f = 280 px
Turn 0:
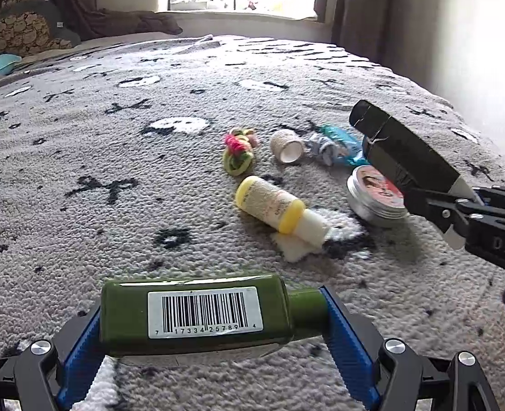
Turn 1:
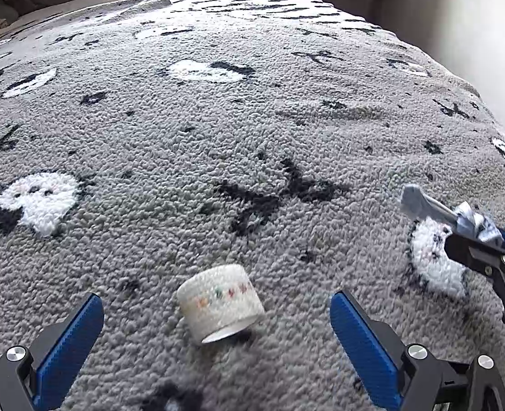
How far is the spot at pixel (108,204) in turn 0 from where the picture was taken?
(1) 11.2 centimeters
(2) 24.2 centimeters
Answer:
2
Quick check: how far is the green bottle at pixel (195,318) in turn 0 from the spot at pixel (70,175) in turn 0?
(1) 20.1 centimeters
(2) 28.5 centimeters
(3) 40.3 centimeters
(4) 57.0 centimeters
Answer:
2
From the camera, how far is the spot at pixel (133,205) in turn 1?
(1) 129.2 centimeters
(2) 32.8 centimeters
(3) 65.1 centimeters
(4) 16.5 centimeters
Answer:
4
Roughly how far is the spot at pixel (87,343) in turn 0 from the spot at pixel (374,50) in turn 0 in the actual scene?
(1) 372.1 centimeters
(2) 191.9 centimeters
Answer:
2
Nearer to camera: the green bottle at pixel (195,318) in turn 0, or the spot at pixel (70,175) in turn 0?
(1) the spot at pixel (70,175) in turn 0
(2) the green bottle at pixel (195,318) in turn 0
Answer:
2
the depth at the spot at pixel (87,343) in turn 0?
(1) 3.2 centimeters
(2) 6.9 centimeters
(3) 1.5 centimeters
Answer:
2
